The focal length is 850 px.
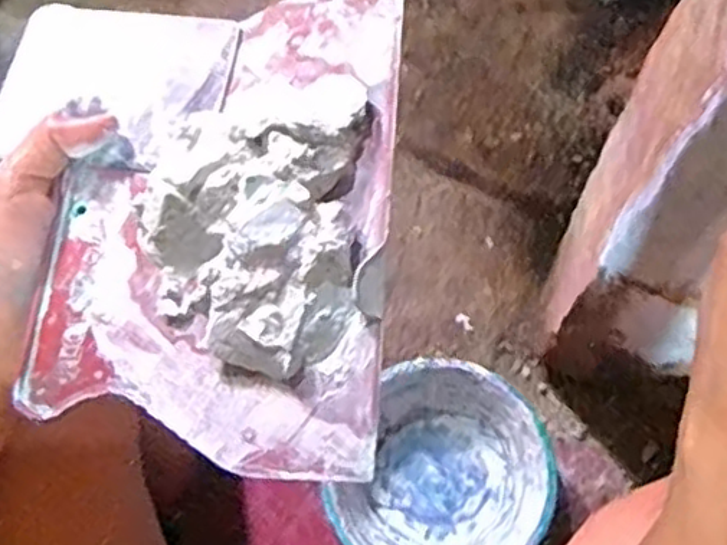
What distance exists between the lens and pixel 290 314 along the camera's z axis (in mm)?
323

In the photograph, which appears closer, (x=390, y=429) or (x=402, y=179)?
(x=390, y=429)

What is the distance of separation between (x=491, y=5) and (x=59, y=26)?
2.600 ft

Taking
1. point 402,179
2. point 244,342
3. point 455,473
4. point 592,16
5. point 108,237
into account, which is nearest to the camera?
point 244,342

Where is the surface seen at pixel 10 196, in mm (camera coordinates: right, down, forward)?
(-144, -31, 350)

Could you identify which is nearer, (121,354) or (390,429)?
(121,354)

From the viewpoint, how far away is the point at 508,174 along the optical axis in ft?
3.218

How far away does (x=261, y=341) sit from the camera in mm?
318

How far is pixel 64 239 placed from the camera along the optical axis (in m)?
0.362

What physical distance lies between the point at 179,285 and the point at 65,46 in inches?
5.39

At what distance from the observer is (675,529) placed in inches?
11.65

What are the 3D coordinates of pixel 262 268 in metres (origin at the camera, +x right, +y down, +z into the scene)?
(-0.038, -0.002, 0.326)

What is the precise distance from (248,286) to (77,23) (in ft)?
0.548

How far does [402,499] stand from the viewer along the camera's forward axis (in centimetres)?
82.1

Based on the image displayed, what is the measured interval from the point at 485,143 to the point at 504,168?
1.67 inches

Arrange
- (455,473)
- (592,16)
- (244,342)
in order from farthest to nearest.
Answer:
(592,16) > (455,473) > (244,342)

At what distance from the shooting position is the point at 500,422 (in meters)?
0.809

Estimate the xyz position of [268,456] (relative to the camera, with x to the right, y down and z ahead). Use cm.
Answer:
(-3.5, 6.7, 31.5)

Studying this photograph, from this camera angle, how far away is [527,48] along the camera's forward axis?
3.482ft

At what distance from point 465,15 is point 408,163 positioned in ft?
0.814

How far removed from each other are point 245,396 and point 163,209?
81 mm

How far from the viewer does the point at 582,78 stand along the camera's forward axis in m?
1.035

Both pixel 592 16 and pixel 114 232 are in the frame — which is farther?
pixel 592 16
